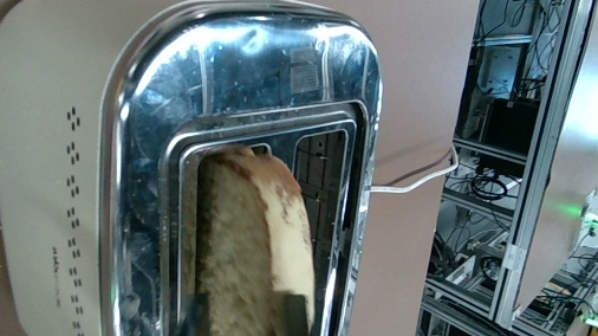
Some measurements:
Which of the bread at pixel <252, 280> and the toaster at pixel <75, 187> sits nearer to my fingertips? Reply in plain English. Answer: Nearer: the bread
